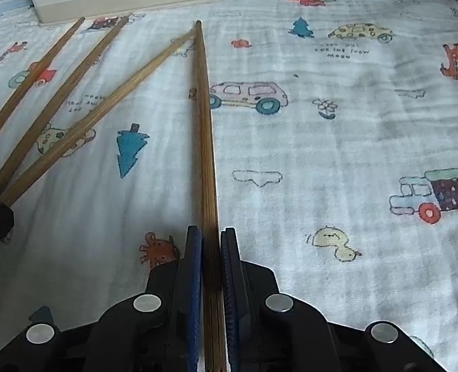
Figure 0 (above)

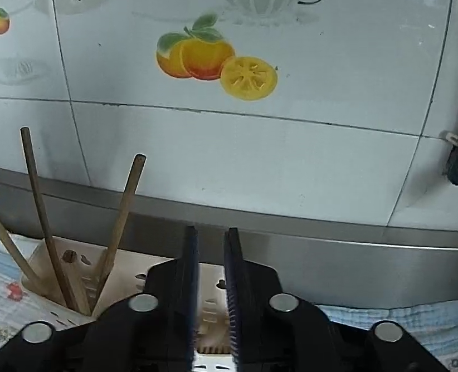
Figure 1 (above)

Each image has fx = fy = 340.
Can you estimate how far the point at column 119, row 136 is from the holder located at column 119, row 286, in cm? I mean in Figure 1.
14.4 cm.
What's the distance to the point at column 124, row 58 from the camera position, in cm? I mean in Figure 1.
26.9 cm.
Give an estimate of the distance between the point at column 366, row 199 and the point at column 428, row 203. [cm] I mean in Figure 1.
6.9 cm.
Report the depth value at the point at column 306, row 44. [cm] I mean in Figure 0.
21.6 cm.
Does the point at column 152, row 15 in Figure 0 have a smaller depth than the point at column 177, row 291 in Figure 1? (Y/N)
N.
